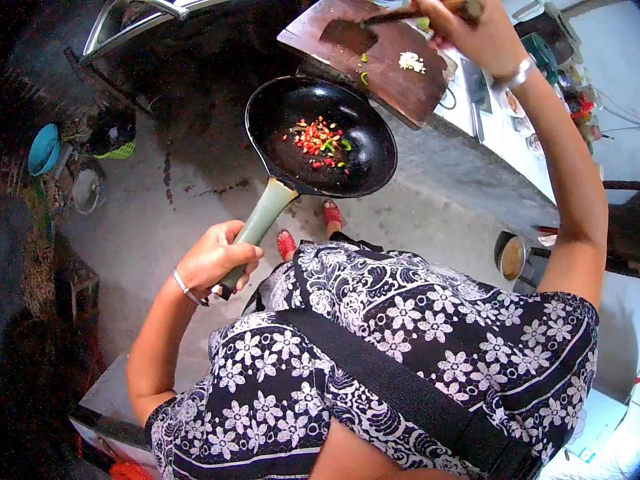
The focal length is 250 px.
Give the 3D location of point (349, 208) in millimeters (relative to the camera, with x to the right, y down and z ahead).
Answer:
(163, -176, 1376)

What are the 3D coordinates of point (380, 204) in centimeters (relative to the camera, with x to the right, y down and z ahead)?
(34.6, -20.2, 136.9)

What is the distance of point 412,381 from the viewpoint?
0.462 feet

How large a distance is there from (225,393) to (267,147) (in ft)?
1.564

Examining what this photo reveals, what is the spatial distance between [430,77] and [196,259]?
2.082ft

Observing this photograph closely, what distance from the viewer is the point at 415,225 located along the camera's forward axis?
142.7 cm

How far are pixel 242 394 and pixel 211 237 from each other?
0.587 feet

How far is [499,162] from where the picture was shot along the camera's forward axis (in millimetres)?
618

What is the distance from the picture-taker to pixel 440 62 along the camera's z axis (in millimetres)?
476

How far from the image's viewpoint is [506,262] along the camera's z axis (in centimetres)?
143.7

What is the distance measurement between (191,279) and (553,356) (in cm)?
35.6

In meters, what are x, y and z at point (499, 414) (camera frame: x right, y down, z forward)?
(0.121, 0.123, 0.103)

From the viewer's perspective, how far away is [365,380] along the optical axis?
149 mm

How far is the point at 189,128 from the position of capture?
1160mm

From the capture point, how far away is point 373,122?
21.20 inches

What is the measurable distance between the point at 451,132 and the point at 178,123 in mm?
1410

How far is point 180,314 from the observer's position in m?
0.232

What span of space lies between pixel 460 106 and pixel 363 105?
0.967 feet
